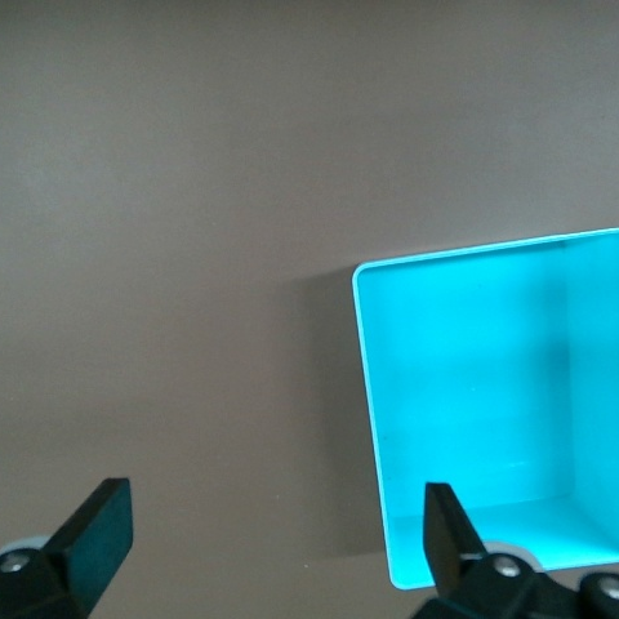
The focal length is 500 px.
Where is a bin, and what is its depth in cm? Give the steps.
Location: (491, 388)
Edges: (490, 245), (530, 554)
Size in the image = sqrt((530 - 490)^2 + (554 - 245)^2) = 312 px
Physical size ≈ 31.8 cm
Distance from the camera = focal length * physical size / size in the image = 500 * 31.8 / 312 = 51.0 cm
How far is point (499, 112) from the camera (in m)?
0.494
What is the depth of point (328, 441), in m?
0.559
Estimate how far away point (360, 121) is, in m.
0.496
